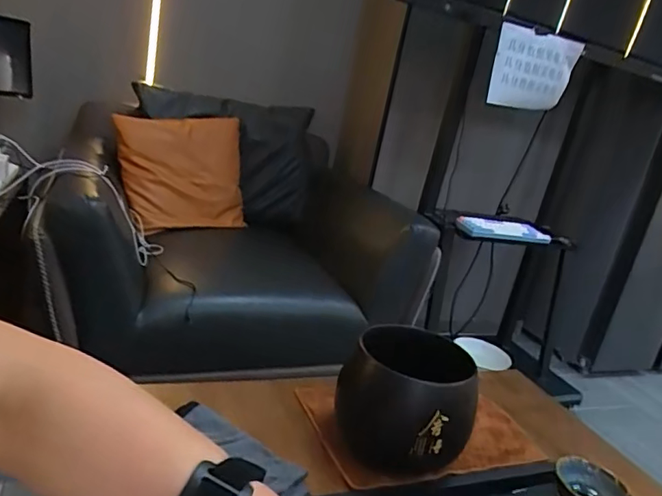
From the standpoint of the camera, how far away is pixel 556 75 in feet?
5.270

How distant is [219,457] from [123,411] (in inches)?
2.53

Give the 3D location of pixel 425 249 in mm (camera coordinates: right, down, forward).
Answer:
(268, 5, 1474)

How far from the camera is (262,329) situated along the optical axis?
1.335m

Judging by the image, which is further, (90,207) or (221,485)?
(90,207)

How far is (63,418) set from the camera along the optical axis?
11.72 inches

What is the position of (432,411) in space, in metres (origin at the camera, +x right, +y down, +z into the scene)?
(0.099, 0.161, 0.513)

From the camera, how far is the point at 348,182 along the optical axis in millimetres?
1822

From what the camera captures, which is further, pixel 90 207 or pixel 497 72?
pixel 497 72

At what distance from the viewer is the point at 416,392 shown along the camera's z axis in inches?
20.17

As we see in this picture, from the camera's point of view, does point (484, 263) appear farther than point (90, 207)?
Yes

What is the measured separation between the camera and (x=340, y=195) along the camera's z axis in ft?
6.067

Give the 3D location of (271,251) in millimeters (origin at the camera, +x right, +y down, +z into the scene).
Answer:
(-197, 10, 1712)

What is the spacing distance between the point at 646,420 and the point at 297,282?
4.919ft

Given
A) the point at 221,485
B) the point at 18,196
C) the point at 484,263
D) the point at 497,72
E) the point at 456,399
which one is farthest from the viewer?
the point at 484,263

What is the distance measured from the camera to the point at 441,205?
5.964ft

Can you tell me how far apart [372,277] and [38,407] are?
1.368m

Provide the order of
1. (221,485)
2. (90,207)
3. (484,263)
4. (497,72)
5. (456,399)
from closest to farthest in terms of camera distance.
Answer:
(221,485) < (456,399) < (90,207) < (497,72) < (484,263)

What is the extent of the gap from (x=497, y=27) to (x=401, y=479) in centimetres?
151.1

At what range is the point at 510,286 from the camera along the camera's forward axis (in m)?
2.242

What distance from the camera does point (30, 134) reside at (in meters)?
1.638

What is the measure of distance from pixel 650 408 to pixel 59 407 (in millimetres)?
2371

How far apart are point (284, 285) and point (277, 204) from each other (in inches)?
18.77
